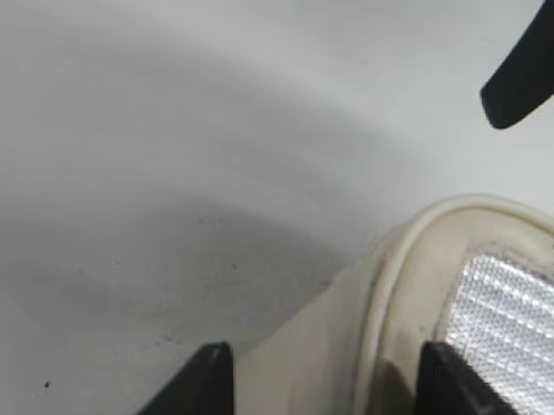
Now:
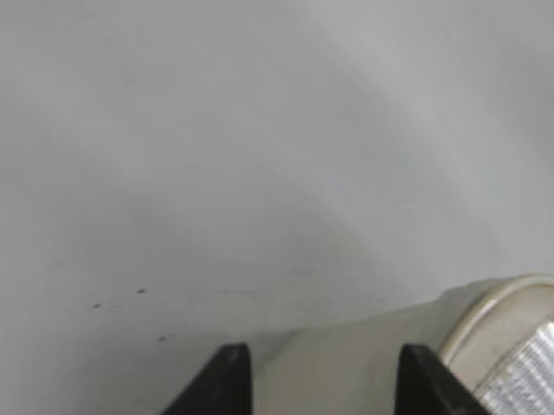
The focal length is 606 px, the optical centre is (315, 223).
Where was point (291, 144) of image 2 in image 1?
[109, 145]
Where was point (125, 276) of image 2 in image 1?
out of view
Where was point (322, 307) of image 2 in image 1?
[227, 319]
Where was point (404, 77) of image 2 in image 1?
[217, 12]
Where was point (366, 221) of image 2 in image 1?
[239, 197]
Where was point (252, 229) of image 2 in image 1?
[101, 267]
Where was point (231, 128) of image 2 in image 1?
[22, 157]
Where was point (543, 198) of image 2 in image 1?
[433, 87]
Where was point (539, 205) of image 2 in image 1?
[432, 95]
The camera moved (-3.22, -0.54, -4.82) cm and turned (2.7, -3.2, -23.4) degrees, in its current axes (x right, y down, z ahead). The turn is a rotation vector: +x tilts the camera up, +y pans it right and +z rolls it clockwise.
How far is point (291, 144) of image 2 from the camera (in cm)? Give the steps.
Same point in image 1: (109, 145)
Lens distortion: small
With the camera's turn undone = (109, 145) rotated by (-2.7, 3.2, 23.4) degrees = (187, 107)
Parallax in x = 187 - 291 = -104 px
Pixels from centre = 187 - 315 = -128 px
Depth = (focal length * move right - pixels from centre * move ahead) / parallax = (606 * (-3.22) - (-128) * (-4.82)) / (-104) = (-1951.32 - 616.96) / (-104) = -2568.28 / (-104) = 24.7 cm
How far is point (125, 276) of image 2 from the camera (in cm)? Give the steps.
Same point in image 1: out of view, so can't triangulate
Estimated depth ≈ 22.0 cm
